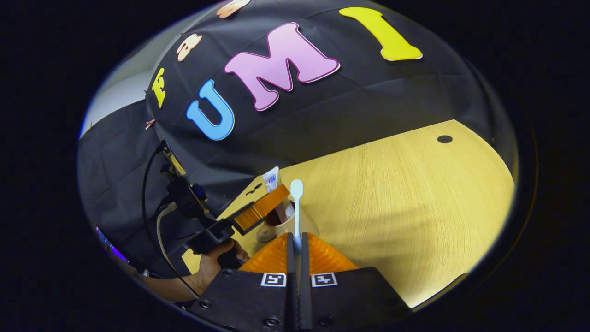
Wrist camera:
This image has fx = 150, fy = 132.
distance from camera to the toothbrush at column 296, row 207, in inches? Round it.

The toothbrush at column 296, row 207 sits about 6 inches away.

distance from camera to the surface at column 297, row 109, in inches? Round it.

The surface at column 297, row 109 sits about 19 inches away.

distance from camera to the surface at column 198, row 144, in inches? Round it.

The surface at column 198, row 144 sits about 30 inches away.

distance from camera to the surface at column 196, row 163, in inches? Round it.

The surface at column 196, row 163 sits about 35 inches away.

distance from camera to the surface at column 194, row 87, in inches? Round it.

The surface at column 194, row 87 sits about 20 inches away.

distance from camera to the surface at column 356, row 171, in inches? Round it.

The surface at column 356, row 171 sits about 16 inches away.

